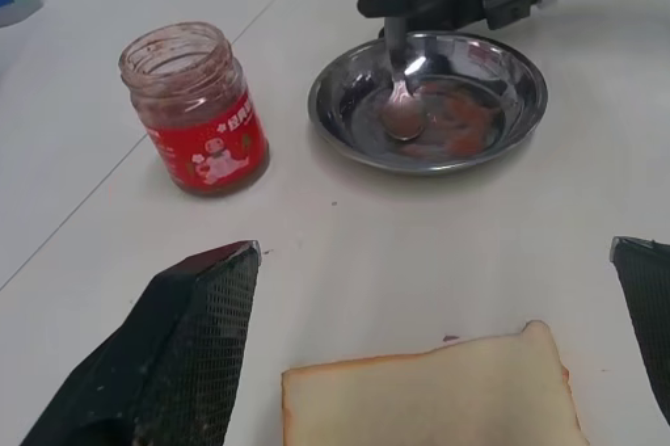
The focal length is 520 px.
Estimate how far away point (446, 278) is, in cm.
24.4
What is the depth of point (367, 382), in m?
0.20
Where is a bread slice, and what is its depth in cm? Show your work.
Pixel: (456, 433)
Edge pixels: (285, 431), (576, 422)
Size in the image = √((576 - 285)² + (431 - 422)²) = 291 px
True size ≈ 10.5 cm
Depth = focal length · true size / size in the image = 520 · 10.5 / 291 = 18.8 cm
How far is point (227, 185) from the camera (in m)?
0.29
